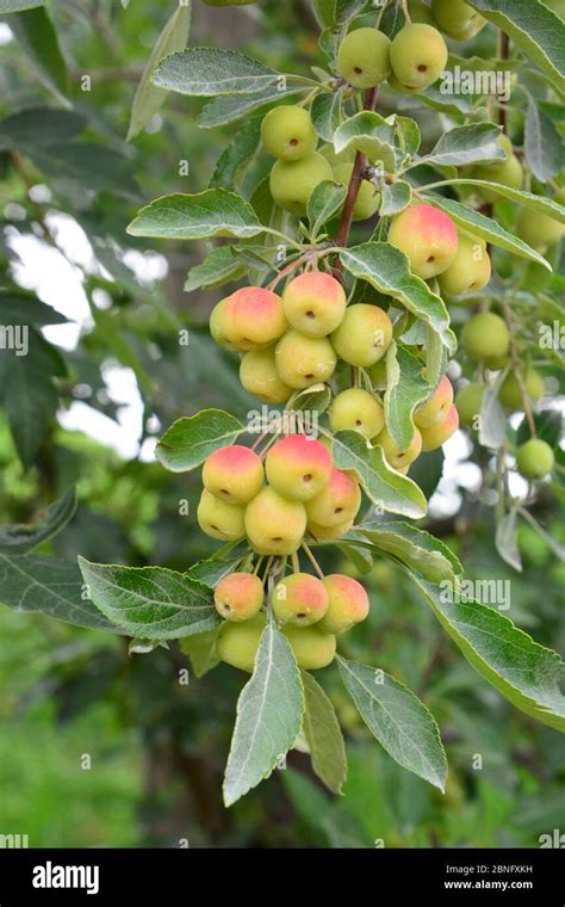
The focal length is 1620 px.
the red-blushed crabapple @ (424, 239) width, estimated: 26mm.
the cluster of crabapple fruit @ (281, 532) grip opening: 53mm.
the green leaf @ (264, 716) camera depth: 558mm.
